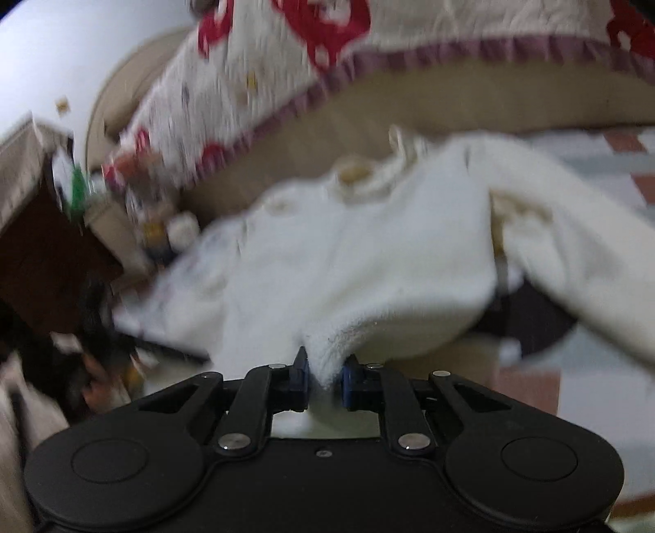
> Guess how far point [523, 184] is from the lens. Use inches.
10.6 in or so.
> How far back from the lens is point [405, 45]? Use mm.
396 mm from the camera.
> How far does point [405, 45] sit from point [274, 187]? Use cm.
Estimated: 54.5 cm.
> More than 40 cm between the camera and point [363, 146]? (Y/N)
Y
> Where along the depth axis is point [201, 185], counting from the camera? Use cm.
I'd estimate 98.6 cm.
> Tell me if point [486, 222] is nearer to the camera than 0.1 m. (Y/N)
N
